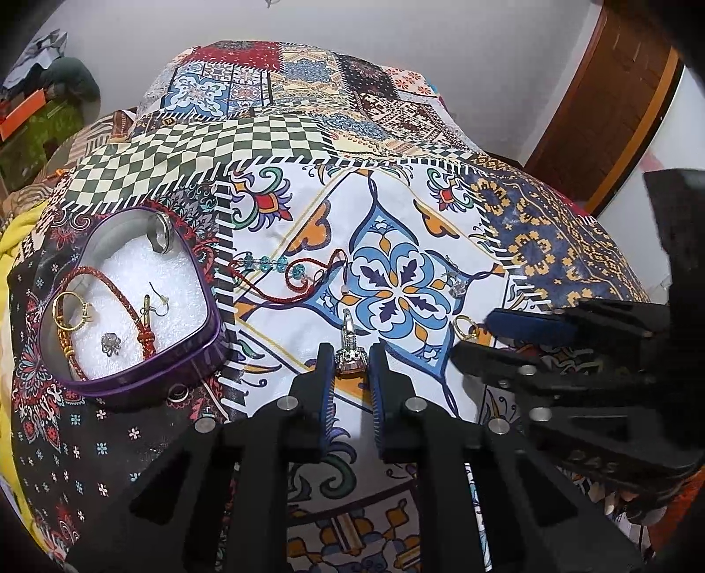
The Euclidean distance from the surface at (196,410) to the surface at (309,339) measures 2.6 inches.
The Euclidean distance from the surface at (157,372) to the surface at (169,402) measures 1.0 inches.
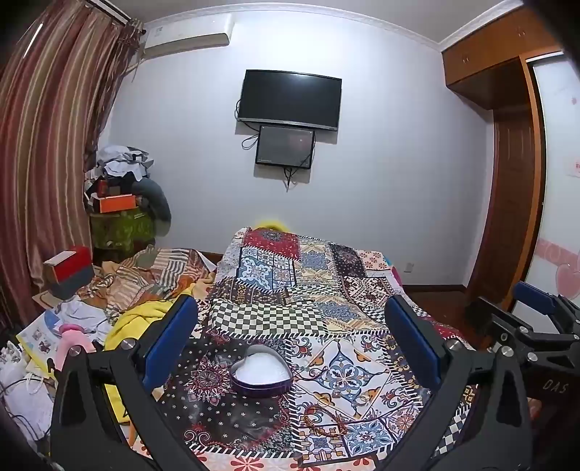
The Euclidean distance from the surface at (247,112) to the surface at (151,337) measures 65.6 inches.
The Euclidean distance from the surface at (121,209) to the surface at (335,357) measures 61.2 inches.
